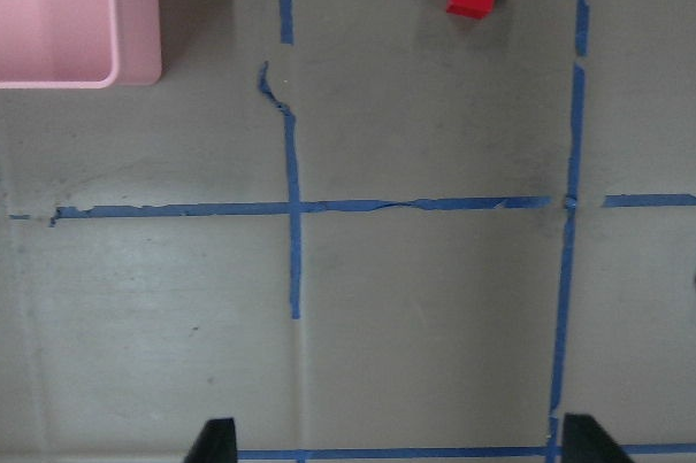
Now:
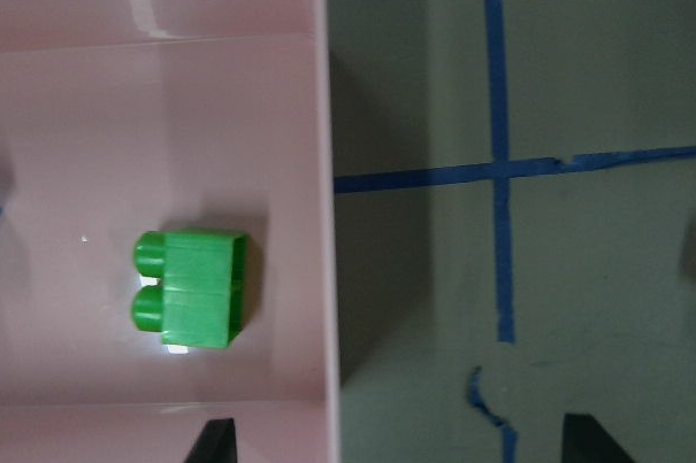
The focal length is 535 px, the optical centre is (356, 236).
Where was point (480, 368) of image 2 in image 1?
[268, 63]
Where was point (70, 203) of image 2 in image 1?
out of view
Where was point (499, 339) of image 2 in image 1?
[282, 41]
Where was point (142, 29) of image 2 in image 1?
out of view
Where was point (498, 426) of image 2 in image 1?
[281, 111]
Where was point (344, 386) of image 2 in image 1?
[167, 75]
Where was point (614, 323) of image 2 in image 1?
[366, 31]
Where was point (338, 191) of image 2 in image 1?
out of view
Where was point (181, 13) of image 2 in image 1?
out of view
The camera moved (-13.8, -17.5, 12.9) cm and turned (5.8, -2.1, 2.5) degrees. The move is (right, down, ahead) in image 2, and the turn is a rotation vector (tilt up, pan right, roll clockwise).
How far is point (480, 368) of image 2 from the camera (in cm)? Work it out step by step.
Same point in image 1: (268, 63)
Lens distortion: small
Without the rotation = (268, 63) rotated by (-5.8, 2.1, -2.5) degrees = (284, 125)
Parallax in y = 125 - 368 = -243 px
Pixels from centre = 125 - 236 = -111 px
Depth = (focal length * move down - pixels from centre * move ahead) / parallax = (535 * (-17.5) - (-111) * 12.9) / (-243) = (-9362.5 - (-1431.9)) / (-243) = -7930.6 / (-243) = 32.6 cm
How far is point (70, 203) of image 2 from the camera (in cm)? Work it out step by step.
Same point in image 1: out of view, so can't triangulate
Depth by eye ~ 32.5 cm
